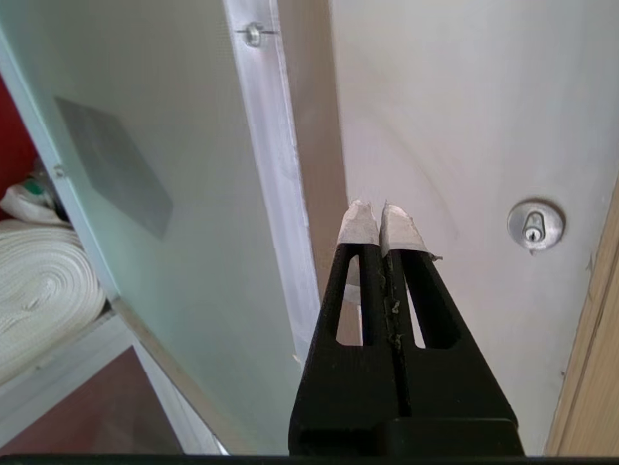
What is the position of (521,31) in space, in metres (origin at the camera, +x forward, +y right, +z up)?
(0.228, 0.120, 0.113)

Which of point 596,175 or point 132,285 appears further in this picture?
point 132,285

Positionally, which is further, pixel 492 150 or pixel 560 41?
pixel 492 150

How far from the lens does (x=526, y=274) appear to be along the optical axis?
294mm

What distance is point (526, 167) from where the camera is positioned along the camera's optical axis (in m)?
0.260

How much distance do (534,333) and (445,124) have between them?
0.173 m

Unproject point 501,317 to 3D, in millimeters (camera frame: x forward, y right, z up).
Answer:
(322, 151, -67)

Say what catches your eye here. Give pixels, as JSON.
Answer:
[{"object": "open door", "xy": [184, 194]}]

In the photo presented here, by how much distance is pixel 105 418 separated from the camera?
772mm

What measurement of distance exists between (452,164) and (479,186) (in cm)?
2.4

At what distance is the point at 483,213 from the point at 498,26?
0.402ft

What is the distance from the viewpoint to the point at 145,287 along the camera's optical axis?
0.600 m

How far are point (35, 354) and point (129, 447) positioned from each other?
284 mm

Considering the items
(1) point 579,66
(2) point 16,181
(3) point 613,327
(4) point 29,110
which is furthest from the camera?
(2) point 16,181

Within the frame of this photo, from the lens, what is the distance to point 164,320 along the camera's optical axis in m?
0.599

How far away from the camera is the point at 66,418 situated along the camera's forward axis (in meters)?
0.713

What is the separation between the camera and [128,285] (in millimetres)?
653

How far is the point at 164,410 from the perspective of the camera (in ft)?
2.859
